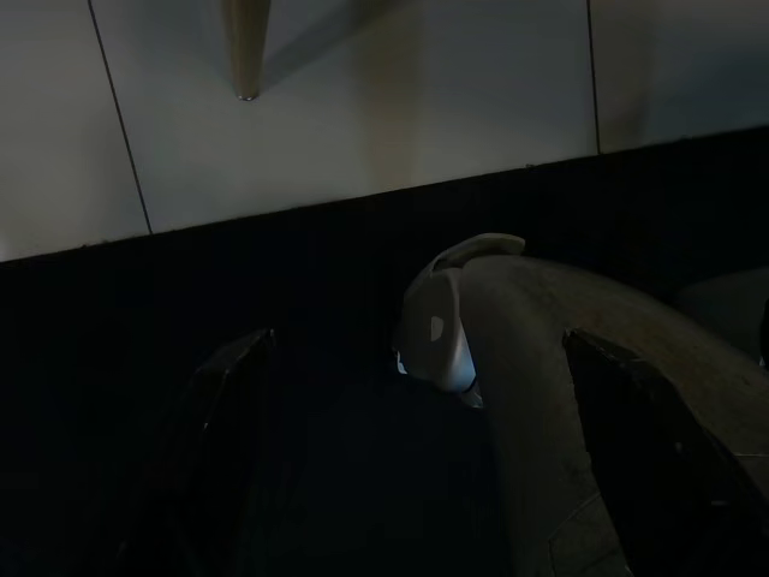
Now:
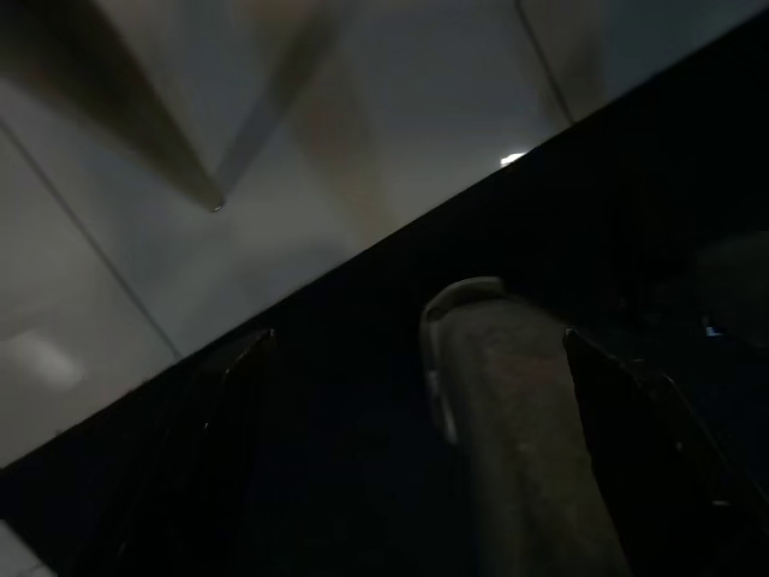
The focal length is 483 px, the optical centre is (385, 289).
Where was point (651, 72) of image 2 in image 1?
[673, 136]
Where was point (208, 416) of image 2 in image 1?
on the gripper
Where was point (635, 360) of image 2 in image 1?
on the gripper
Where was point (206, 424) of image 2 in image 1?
on the gripper
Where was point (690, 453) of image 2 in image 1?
on the gripper
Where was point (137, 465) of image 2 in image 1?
on the gripper
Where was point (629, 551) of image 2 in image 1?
on the gripper
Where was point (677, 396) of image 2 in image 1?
on the gripper
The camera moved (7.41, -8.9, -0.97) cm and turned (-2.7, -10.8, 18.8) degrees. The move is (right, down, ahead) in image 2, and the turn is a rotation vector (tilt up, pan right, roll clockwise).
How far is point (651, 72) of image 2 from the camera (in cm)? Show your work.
Match in image 1: (673, 136)
Lens distortion: small
Corrected for the turn = (673, 136) rotated by (2.7, 10.8, -18.8) degrees = (737, -27)
Disparity in y = -27 - 72 = -99 px
Pixels from centre = -27 - 289 = -316 px
Depth = (focal length * move down - pixels from centre * move ahead) / disparity = (483 * (-8.9) - (-316) * (-0.97)) / (-99) = (-4298.7 - 306.52) / (-99) = -4605.22 / (-99) = 46.5 cm
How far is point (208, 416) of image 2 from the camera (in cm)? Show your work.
Match in image 1: it moves with the camera, so can't triangulate
Depth by eye ~ 7.4 cm
